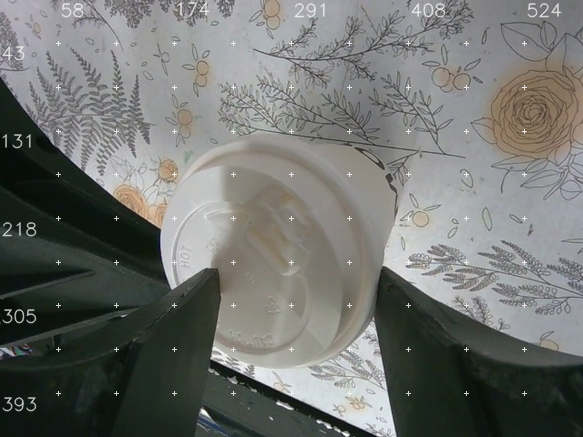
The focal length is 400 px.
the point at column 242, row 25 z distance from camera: 24.1 cm.
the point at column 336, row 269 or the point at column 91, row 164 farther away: The point at column 91, row 164.
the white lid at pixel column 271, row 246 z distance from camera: 13.2 cm.
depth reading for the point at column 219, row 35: 25.0 cm.
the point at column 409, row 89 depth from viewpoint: 21.0 cm.
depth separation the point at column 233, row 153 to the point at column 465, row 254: 8.6 cm.
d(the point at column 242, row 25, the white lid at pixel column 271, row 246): 16.9 cm.
